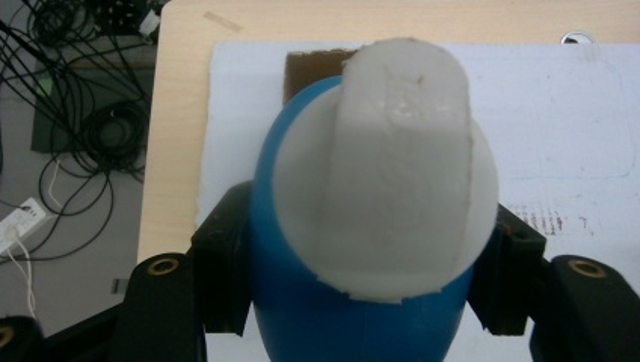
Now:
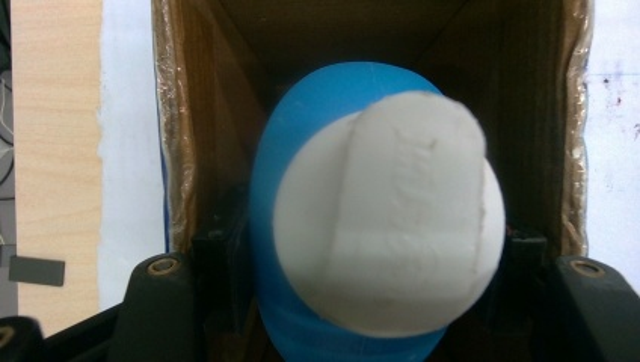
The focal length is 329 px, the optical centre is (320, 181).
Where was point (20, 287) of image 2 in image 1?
hidden
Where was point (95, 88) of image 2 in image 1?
[193, 184]
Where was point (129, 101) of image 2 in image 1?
[215, 192]
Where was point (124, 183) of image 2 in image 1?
hidden
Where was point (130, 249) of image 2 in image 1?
hidden
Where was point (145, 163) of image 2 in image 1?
hidden
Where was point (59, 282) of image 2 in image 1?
hidden
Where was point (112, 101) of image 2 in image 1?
[206, 192]
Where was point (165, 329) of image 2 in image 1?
on the gripper
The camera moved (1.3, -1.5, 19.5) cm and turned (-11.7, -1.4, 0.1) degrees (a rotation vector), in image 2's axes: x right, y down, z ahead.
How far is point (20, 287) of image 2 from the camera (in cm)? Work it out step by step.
Same point in image 1: hidden, so can't triangulate
Estimated depth ~ 27.0 cm
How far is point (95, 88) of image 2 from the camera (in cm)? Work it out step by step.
Same point in image 1: (193, 184)
Lens distortion: small
Corrected for the turn = (193, 184) rotated by (11.7, 1.4, -0.1) degrees = (200, 116)
Disparity in x = 200 - 95 = 105 px
Pixels from centre = 200 - 320 = -120 px
Depth = (focal length * move right - pixels from centre * move ahead) / disparity = (329 * 1.3 - (-120) * 19.5) / 105 = (427.7 - (-2340)) / 105 = 2767.7 / 105 = 26.4 cm
